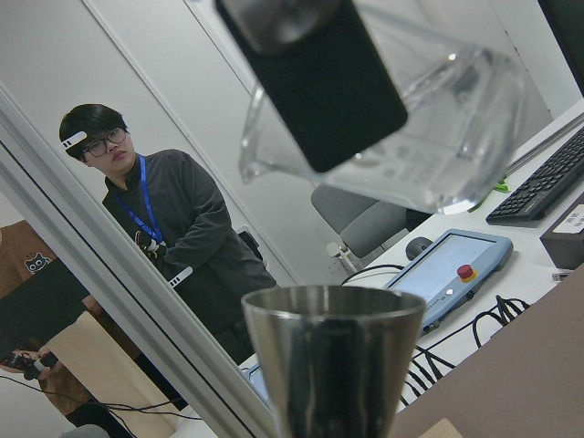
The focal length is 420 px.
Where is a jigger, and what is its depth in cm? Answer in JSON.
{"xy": [333, 346], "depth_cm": 16.8}
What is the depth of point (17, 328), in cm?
102.4
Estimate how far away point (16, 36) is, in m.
2.089
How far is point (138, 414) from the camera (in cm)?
109.3
